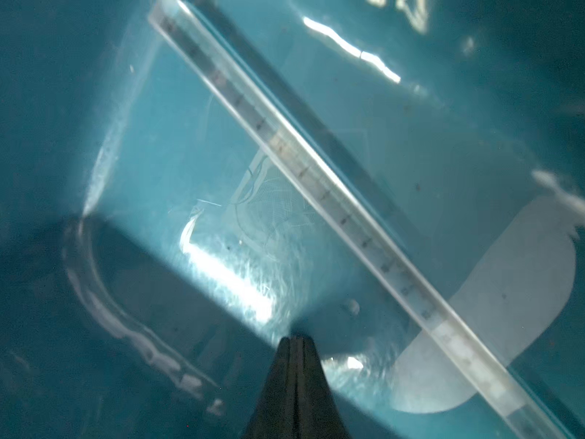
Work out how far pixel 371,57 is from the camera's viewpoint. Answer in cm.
The depth is 6.9 cm.
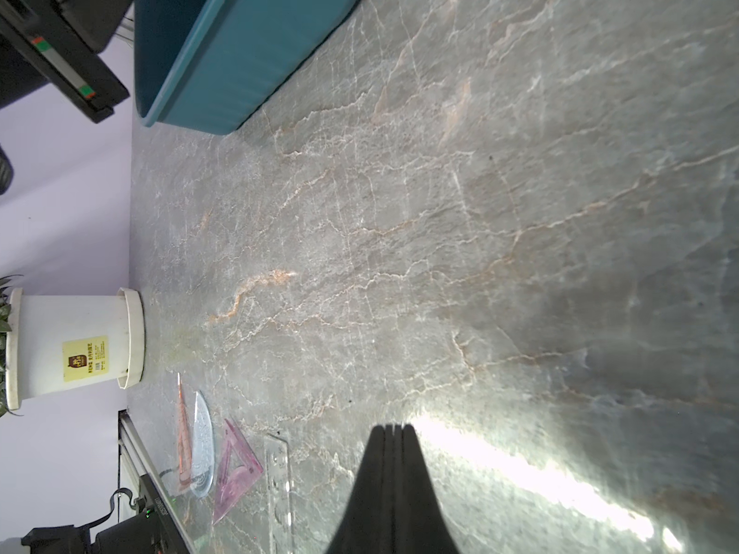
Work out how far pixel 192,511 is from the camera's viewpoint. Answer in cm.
The depth is 37.5 cm.
